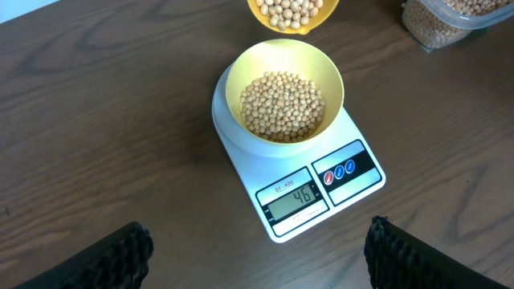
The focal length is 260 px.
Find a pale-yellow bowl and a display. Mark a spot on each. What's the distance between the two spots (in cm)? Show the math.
Pale-yellow bowl: at (290, 55), depth ≈ 29.3 cm
Display: at (300, 197), depth ≈ 29.2 cm
Offset across the image ≈ 15.9 cm
Depth offset = 29.3 − 29.2 = 0.1 cm
Total distance = √(offset across the image² + depth offset²) = √(15.9² + 0.1²) = 15.9 cm
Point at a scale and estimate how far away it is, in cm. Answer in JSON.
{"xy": [303, 181], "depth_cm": 29.6}
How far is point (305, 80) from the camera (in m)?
0.306
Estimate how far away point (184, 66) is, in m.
0.368
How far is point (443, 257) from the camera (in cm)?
6.7
